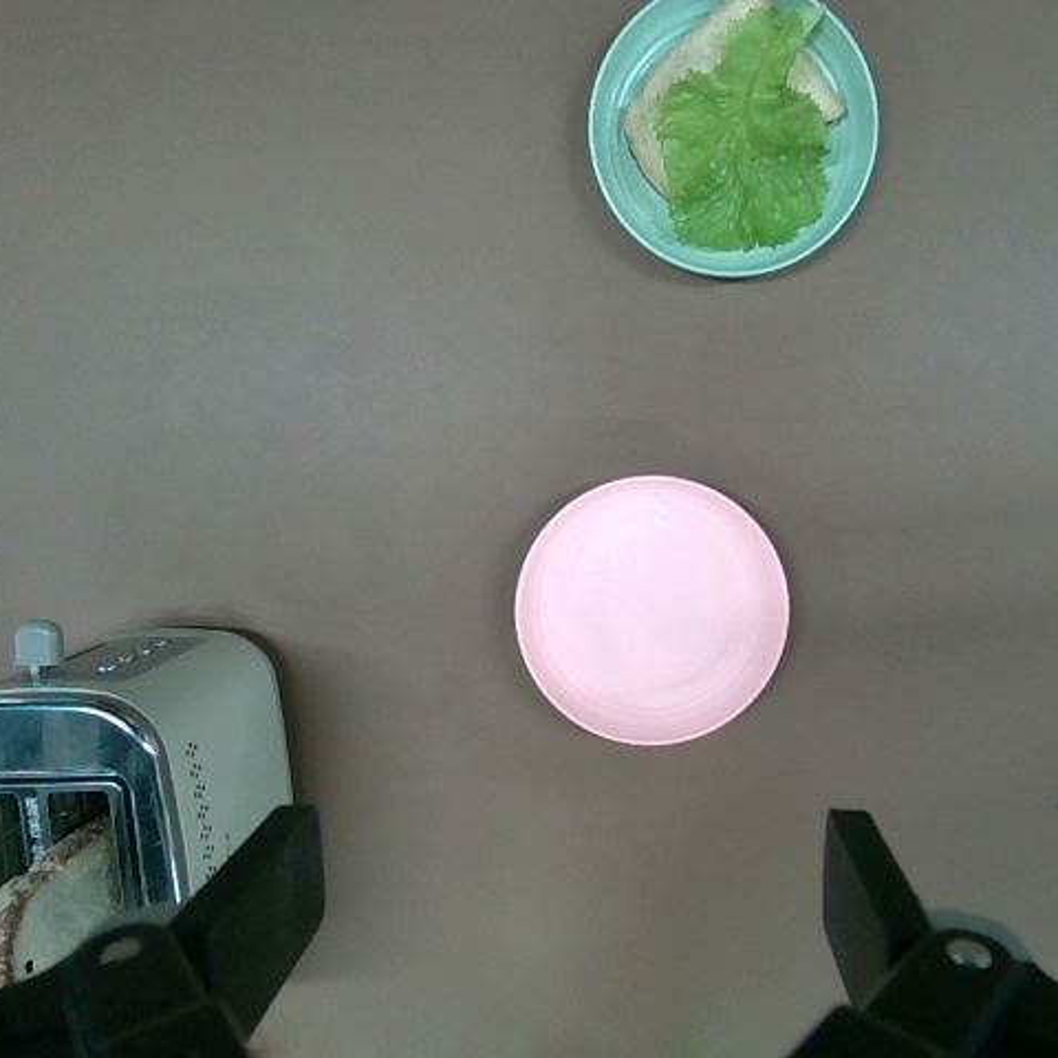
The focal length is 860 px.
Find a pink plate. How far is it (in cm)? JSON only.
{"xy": [651, 594], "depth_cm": 64.5}
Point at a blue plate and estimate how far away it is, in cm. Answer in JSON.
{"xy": [856, 122], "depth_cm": 58.7}
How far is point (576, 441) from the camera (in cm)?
63.5
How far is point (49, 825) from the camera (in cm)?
49.6
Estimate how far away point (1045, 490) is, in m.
0.641
